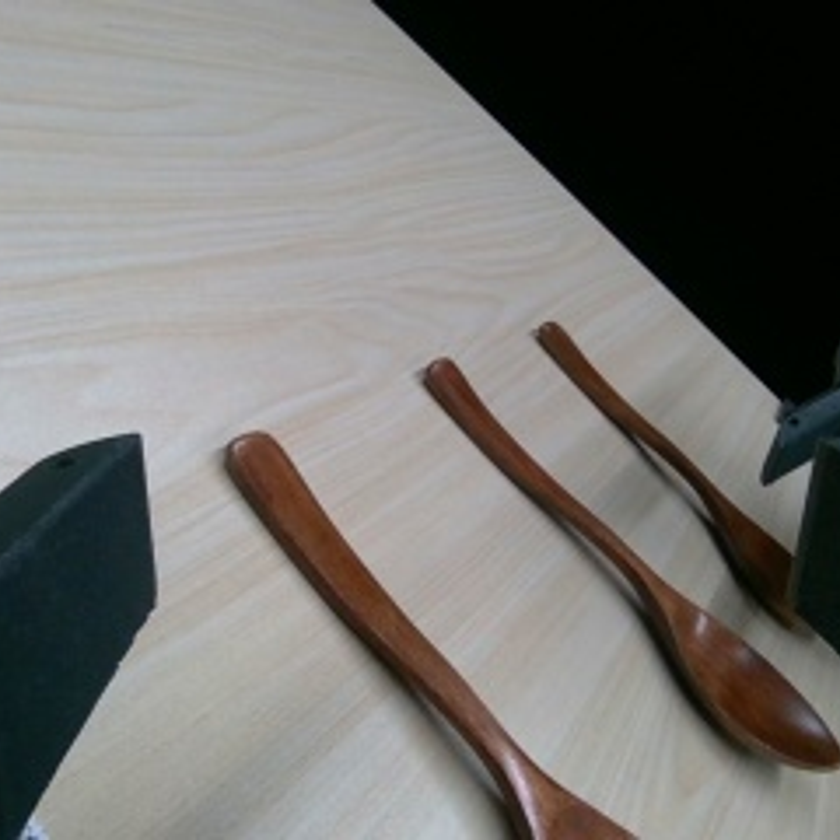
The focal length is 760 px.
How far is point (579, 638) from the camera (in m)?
0.233
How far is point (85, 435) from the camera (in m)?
0.181
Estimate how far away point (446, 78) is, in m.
0.553
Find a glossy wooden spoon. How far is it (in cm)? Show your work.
Pixel: (747, 698)
Edge pixels: (424, 375), (817, 768)
Size in pixels = √((817 − 424)² + (768 − 375)²) = 556 px
Physical size ≈ 17.8 cm
Depth = focal length × physical size ÷ size in pixels = 760 × 17.8 ÷ 556 = 24.3 cm
